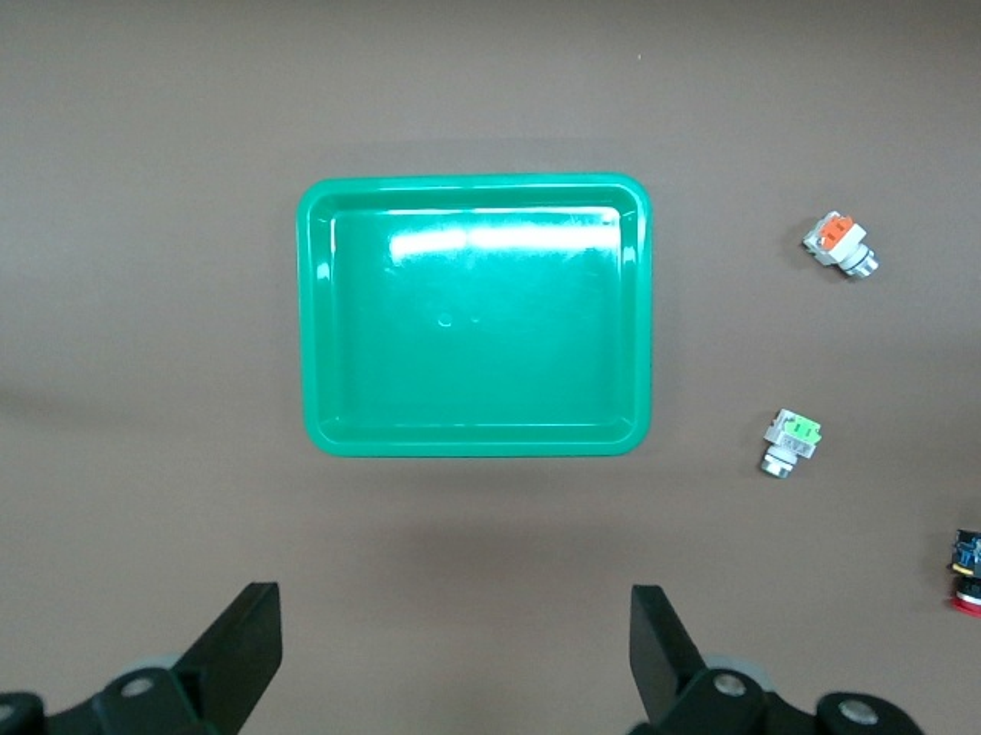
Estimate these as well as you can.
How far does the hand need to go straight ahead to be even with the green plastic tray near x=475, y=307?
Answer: 17 in
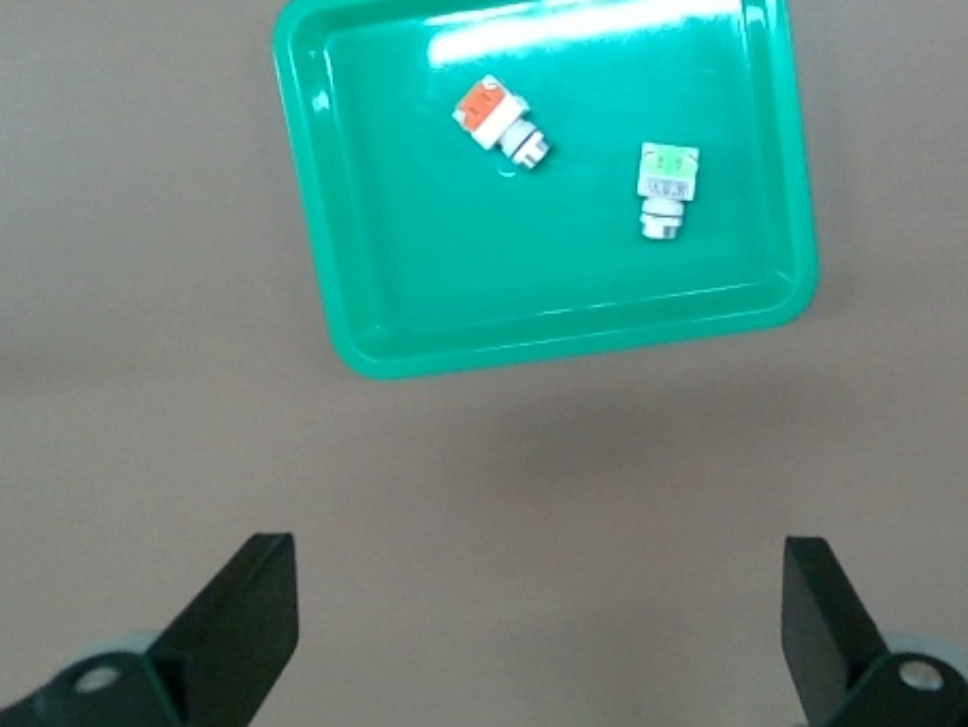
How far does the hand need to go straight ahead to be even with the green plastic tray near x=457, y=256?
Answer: 16 in
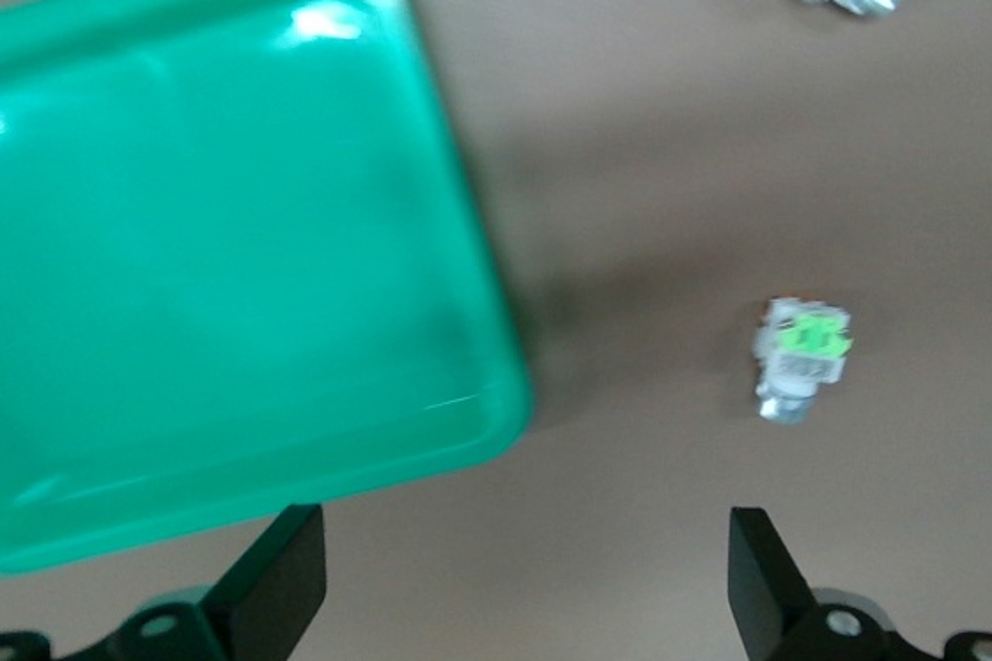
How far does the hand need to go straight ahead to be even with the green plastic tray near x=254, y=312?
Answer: 8 in
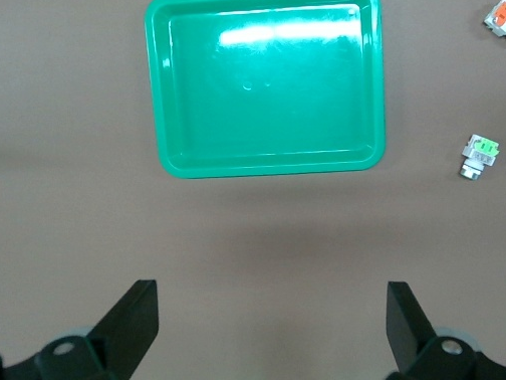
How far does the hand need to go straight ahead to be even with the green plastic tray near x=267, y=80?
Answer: 17 in
